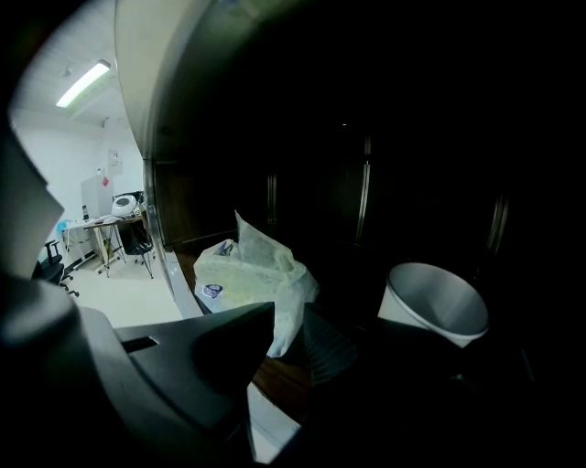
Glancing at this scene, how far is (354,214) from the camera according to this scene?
335mm

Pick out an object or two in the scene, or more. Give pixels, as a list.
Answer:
- white paper cup (437, 304)
- crumpled clear plastic bag (245, 273)

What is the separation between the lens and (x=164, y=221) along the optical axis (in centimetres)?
28.8

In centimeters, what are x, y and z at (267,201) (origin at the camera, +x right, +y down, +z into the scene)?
(-10.0, -12.9, 54.6)

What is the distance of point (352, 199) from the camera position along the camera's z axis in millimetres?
331

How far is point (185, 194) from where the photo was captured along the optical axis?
0.32 m

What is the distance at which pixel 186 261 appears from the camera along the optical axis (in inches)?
9.76

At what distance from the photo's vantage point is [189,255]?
27.4 centimetres

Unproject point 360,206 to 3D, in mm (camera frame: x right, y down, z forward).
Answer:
(171, -68, 321)

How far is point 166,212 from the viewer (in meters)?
0.29

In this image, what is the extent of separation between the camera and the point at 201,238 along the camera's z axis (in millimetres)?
373
